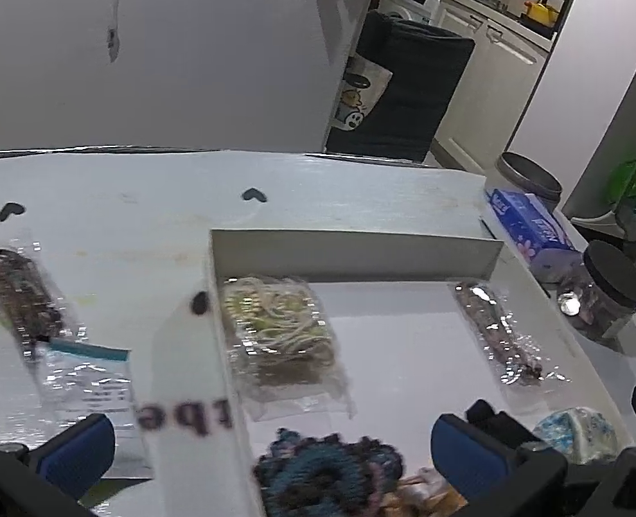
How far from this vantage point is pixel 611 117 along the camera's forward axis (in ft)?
4.987

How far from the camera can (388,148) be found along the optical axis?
1505 mm

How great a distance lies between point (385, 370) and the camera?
383 mm

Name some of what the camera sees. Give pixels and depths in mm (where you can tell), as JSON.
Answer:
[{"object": "bagged dark cord", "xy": [24, 301]}, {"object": "teal-edged label", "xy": [88, 372], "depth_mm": 288}, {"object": "crocheted blue coaster", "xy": [326, 487], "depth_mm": 246}]

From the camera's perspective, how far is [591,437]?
1.032ft

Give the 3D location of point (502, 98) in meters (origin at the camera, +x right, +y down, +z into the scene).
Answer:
(0.889, -0.774, 2.085)

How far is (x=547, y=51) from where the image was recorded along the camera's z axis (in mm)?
1793

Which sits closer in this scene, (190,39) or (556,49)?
(190,39)

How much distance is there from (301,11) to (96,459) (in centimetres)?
116.6

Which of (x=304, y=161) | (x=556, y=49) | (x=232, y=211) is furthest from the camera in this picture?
(x=556, y=49)

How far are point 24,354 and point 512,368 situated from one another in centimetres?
41.4

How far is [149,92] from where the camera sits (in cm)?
107.9

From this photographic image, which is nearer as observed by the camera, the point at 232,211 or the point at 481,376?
the point at 481,376

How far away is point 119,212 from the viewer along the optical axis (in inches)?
17.53

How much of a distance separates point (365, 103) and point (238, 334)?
115.0 cm

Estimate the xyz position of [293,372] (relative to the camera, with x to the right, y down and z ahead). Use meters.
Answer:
(-0.018, 0.085, 0.353)

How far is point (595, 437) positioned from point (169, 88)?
111.9cm

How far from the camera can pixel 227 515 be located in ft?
0.855
